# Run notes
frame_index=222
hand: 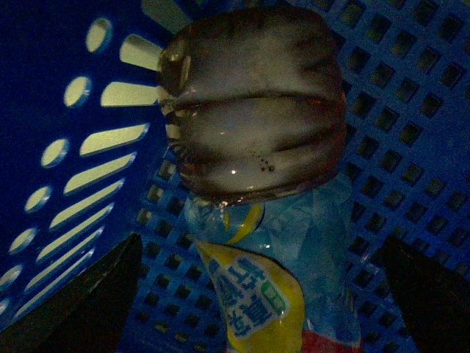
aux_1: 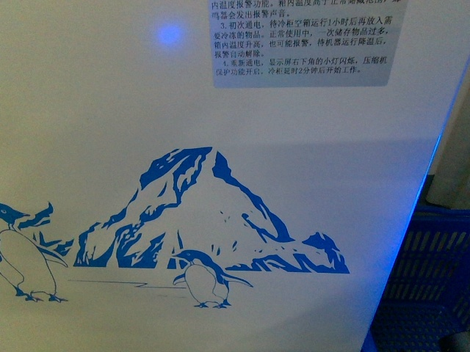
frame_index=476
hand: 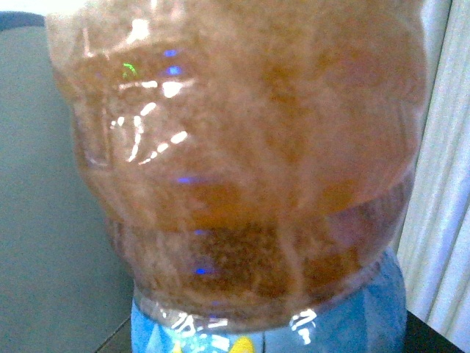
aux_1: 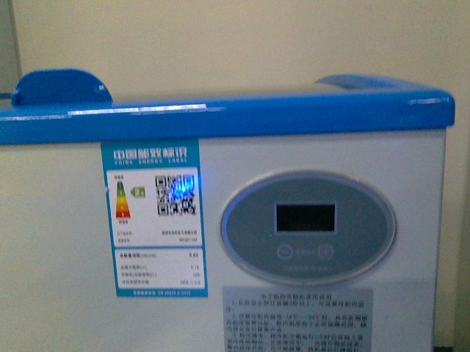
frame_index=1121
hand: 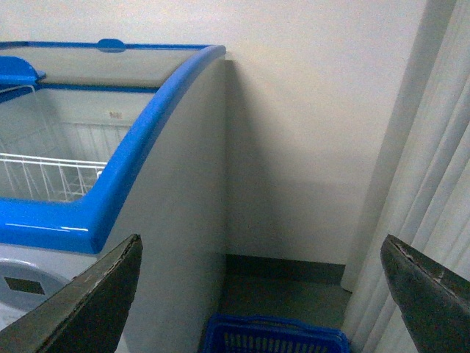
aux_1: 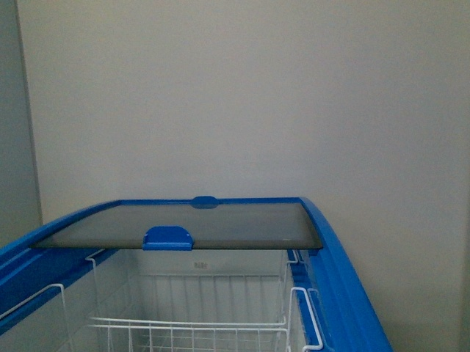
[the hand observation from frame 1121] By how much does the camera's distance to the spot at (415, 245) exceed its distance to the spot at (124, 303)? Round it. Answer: about 45 centimetres
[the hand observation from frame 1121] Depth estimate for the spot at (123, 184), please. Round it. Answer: about 26 centimetres
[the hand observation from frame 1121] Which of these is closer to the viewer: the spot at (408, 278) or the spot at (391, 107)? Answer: the spot at (408, 278)
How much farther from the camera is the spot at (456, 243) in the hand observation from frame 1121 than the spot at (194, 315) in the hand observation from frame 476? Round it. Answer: 35 centimetres
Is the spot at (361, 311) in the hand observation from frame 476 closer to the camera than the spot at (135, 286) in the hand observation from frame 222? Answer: yes
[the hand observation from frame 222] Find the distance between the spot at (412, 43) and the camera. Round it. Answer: about 13 centimetres
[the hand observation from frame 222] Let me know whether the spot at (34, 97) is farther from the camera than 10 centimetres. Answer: no
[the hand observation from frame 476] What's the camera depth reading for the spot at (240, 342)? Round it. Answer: about 7 centimetres
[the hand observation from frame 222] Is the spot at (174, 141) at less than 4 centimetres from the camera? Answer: no
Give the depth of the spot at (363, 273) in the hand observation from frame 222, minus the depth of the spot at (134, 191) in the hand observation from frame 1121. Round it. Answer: -12 centimetres
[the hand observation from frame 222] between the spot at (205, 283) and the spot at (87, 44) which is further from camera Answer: the spot at (205, 283)
